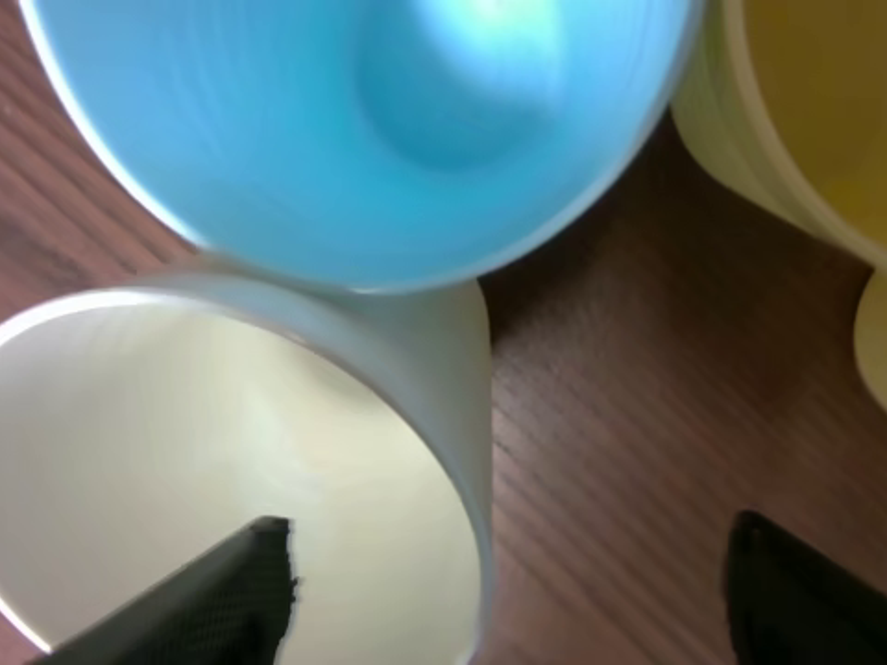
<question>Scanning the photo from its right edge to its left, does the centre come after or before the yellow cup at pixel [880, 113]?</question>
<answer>after</answer>
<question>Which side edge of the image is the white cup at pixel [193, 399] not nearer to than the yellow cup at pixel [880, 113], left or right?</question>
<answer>right</answer>
